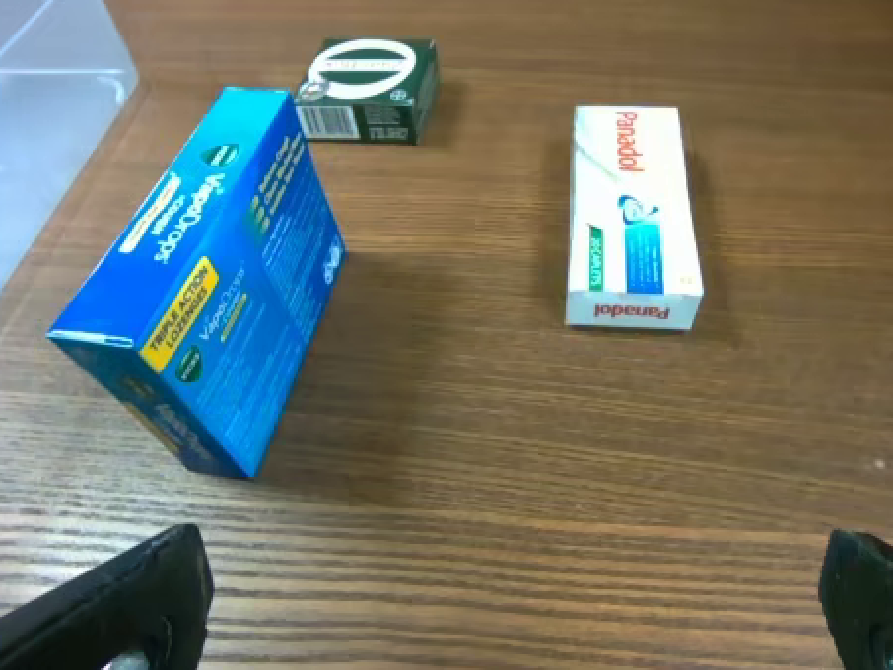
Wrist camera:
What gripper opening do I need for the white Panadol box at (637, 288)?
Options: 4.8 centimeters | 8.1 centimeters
4.8 centimeters
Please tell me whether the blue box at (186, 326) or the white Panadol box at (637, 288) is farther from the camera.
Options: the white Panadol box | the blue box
the white Panadol box
